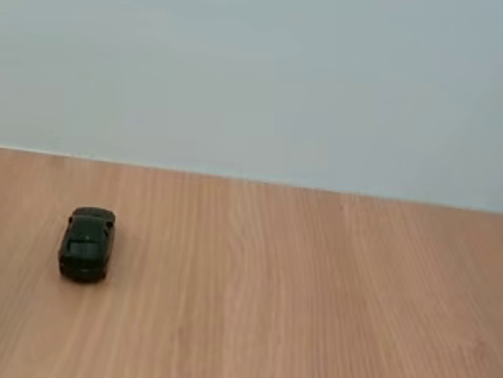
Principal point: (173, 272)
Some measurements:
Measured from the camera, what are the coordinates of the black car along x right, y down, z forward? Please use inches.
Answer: (-1.9, -0.6, 14.0)
